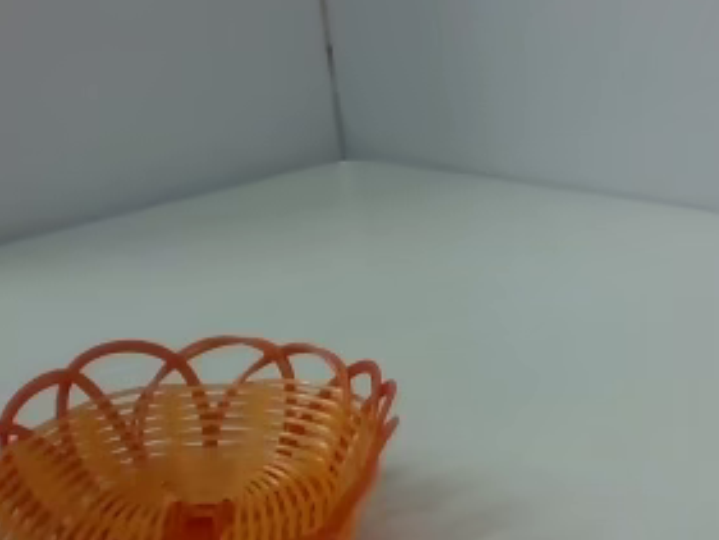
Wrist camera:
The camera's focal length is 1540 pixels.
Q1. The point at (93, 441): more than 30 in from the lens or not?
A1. Nope

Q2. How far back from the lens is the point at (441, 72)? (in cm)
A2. 88.8 cm

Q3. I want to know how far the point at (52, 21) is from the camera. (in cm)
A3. 88.8 cm

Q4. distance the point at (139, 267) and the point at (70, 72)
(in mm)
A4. 171 mm

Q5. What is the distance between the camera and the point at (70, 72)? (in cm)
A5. 89.8 cm

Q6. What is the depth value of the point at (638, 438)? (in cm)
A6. 47.9 cm

